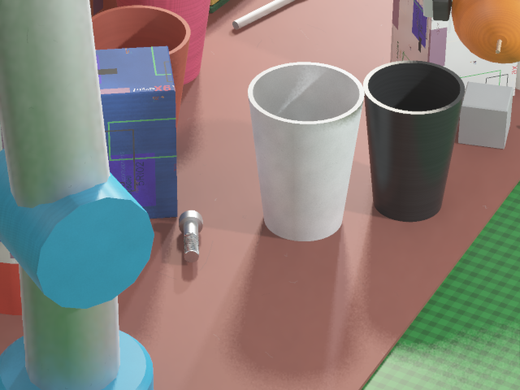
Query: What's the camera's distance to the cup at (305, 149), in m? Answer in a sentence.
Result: By my estimate, the cup at (305, 149) is 1.36 metres from the camera.
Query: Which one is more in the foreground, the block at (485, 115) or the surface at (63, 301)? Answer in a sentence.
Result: Out of the block at (485, 115) and the surface at (63, 301), closest to the camera is the surface at (63, 301).
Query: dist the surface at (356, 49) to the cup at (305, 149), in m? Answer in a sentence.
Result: A straight line from the surface at (356, 49) to the cup at (305, 149) would be 0.27 metres long.
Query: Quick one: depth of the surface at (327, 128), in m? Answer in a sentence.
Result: The surface at (327, 128) has a depth from the camera of 1.35 metres.
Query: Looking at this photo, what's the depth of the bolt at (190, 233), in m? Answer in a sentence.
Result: The bolt at (190, 233) lies at roughly 1.39 metres from the camera.
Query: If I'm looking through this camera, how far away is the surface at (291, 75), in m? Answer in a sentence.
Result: The distance between the lens and the surface at (291, 75) is 1.40 metres.
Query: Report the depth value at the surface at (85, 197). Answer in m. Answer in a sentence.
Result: The surface at (85, 197) lies at roughly 1.14 metres from the camera.
